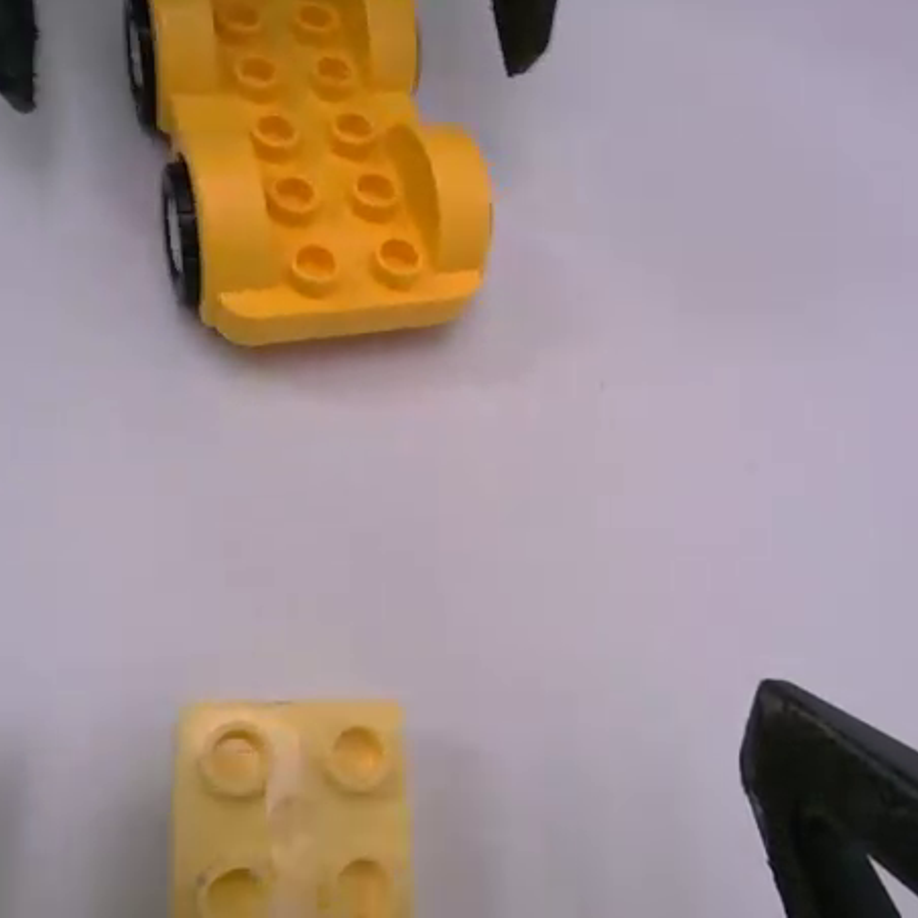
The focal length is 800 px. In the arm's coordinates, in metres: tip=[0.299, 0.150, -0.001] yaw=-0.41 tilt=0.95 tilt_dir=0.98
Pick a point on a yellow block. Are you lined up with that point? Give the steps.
Yellow block: at (293, 827)
Spot straight below the gripper: (327, 749)
Error right in the image ≈ -0.004 m
Error up in the image ≈ -0.011 m
Image right, in the arm's axes = (cos(yaw), sin(yaw)) = (cos(-0.41), sin(-0.41)) = (0.917, -0.399)
Image up, in the arm's axes = (-sin(yaw), cos(yaw)) = (0.399, 0.917)
Move = error right × image right + error up × image up = -0.004 × (0.917, -0.399) + (-0.011) × (0.399, 0.917) = (-0.008, -0.008) m
Goal = tip + move = (0.299, 0.150) + (-0.008, -0.008) = (0.291, 0.142) m
Distance to move = √((-0.008)² + (-0.008)²) = 0.011 m
Lined up (within 0.02 m)? 0.011 < 0.02, so yes
